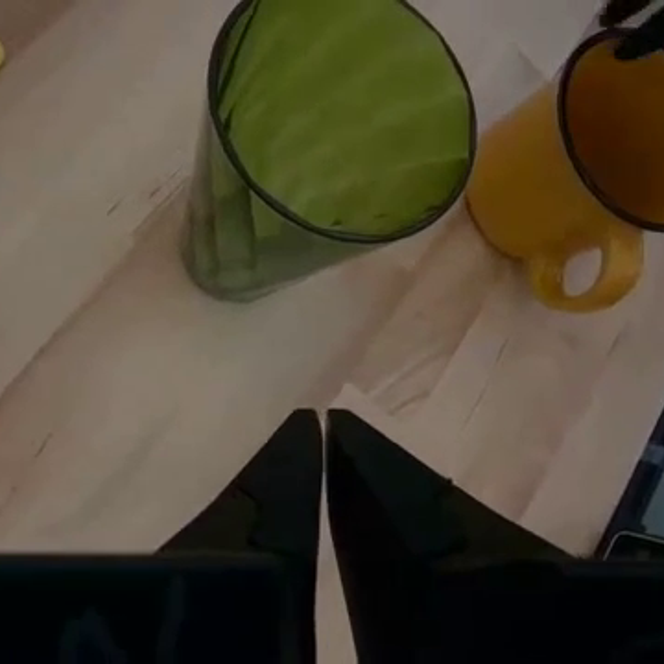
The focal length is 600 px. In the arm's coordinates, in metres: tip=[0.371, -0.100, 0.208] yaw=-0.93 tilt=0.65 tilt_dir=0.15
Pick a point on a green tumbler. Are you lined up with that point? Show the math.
Green tumbler: pixel (338, 131)
Where the gripper would land if it went straight down: (154, 461)
Error right in the picture ~ 0.053 m
Error up in the picture ~ 0.129 m
Picture right, in the arm's axes = (cos(yaw), sin(yaw)) = (cos(-0.93), sin(-0.93)) = (0.598, -0.802)
Picture up, in the arm's axes = (-sin(yaw), cos(yaw)) = (0.802, 0.598)
Move = error right * picture right + error up * picture up = 0.053 * (0.598, -0.802) + 0.129 * (0.802, 0.598) = (0.135, 0.035) m
Target = tip + move = (0.371, -0.100) + (0.135, 0.035) = (0.506, -0.065) m
Distance to move = sqrt(0.135**2 + 0.035**2) = 0.139 m
Lined up (within 0.02 m)? 0.139 >= 0.02, so no
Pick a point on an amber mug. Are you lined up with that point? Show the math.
Amber mug: pixel (559, 163)
Where the gripper would land if it went straight down: (154, 461)
Error right in the picture ~ 0.184 m
Error up in the picture ~ 0.146 m
Picture right, in the arm's axes = (cos(yaw), sin(yaw)) = (cos(-0.93), sin(-0.93)) = (0.598, -0.802)
Picture up, in the arm's axes = (-sin(yaw), cos(yaw)) = (0.802, 0.598)
Move = error right * picture right + error up * picture up = 0.184 * (0.598, -0.802) + 0.146 * (0.802, 0.598) = (0.227, -0.060) m
Target = tip + move = (0.371, -0.100) + (0.227, -0.060) = (0.598, -0.160) m
Distance to move = sqrt(0.227**2 + (-0.060)**2) = 0.235 m
Lined up (within 0.02 m)? 0.235 >= 0.02, so no
